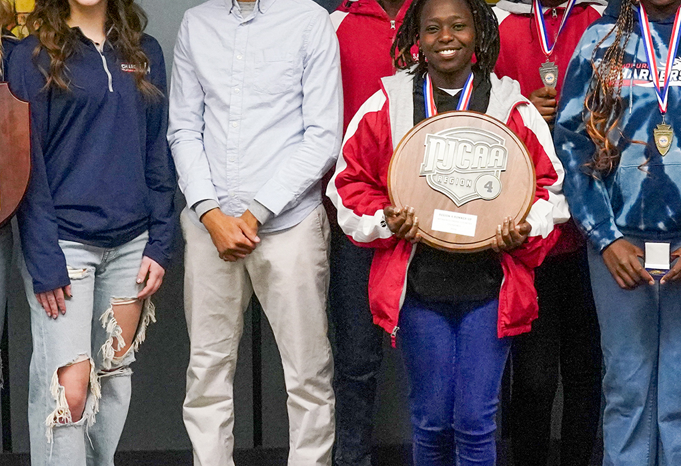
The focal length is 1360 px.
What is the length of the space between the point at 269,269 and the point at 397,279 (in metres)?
0.43

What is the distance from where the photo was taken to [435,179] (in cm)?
316

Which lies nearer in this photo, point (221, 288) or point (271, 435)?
point (221, 288)

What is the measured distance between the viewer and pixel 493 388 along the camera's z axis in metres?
3.25

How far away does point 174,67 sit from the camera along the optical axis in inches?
140

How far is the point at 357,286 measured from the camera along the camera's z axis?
147 inches

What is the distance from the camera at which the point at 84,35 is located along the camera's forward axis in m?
3.43

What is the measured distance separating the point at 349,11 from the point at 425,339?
1.05 meters

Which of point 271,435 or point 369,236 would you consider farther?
point 271,435

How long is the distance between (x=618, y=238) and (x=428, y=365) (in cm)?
54

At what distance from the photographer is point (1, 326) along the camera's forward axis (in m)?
3.64

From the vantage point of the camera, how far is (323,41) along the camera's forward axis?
140 inches

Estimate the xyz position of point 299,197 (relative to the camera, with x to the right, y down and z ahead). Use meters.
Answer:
(-0.11, -0.09, 3.50)

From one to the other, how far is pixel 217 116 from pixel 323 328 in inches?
24.4

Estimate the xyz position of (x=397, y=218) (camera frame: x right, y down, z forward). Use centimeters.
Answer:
(13, -3, 317)

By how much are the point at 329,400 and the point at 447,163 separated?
0.81 meters

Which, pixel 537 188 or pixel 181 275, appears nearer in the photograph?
pixel 537 188

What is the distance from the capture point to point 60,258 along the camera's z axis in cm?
332

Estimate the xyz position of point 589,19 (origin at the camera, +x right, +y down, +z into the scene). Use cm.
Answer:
(67, -57, 363)

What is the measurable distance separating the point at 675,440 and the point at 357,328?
37.0 inches

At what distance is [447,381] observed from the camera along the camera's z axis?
128 inches
